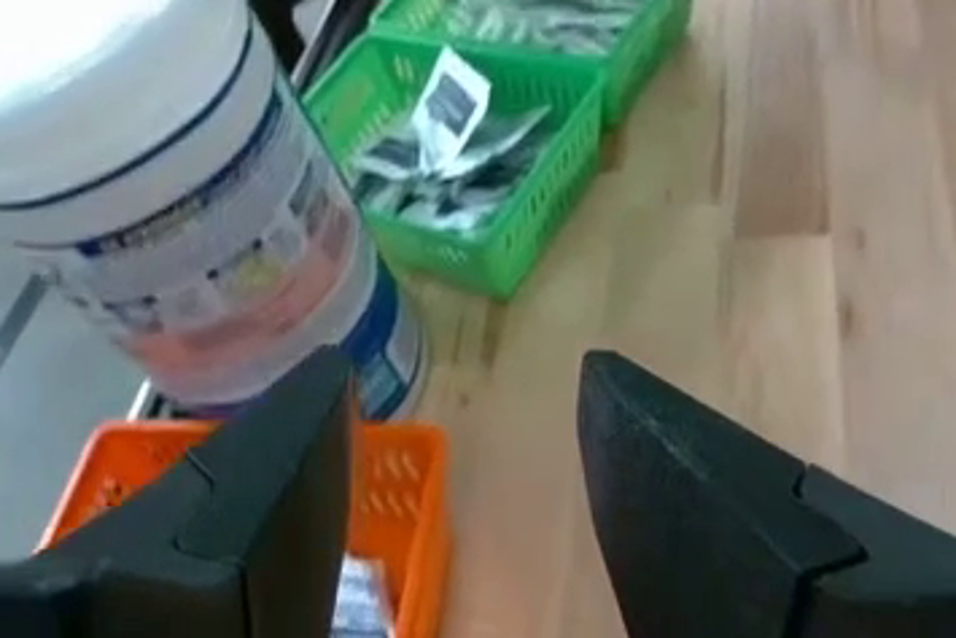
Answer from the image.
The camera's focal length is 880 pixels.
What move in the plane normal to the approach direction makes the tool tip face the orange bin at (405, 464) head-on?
left by 1 centimetre / down by 12 centimetres

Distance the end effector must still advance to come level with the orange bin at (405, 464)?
17 centimetres

